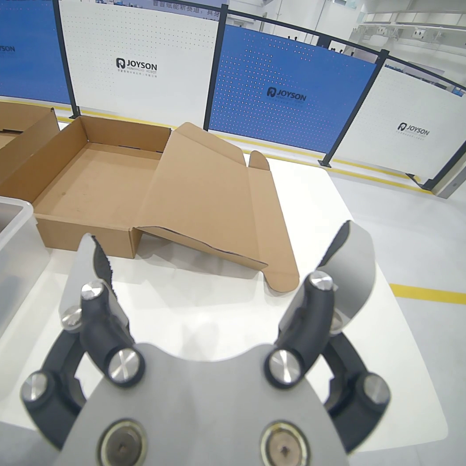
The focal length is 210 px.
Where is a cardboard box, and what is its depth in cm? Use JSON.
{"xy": [104, 178], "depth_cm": 42.7}
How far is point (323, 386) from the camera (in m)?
0.233
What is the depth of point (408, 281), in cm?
137.2
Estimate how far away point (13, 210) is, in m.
0.242
